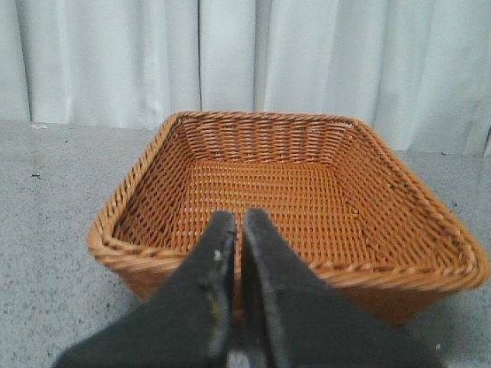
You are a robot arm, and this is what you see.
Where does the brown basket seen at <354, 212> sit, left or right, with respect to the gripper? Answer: right
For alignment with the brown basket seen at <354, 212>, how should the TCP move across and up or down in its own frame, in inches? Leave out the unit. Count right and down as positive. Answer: (4.6, 5.6)
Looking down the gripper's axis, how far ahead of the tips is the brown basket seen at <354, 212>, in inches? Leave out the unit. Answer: 10.6
